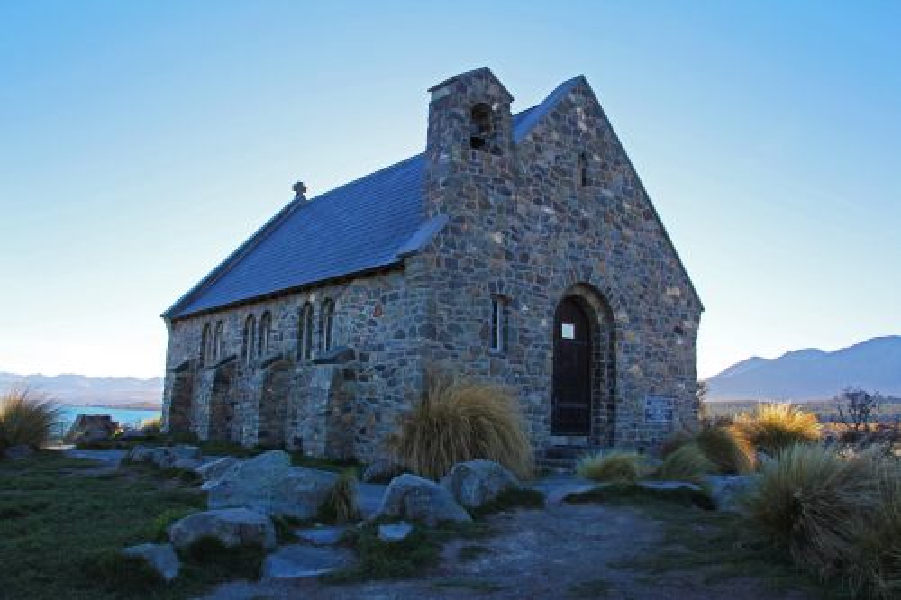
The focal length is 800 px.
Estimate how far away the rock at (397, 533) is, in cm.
874.2
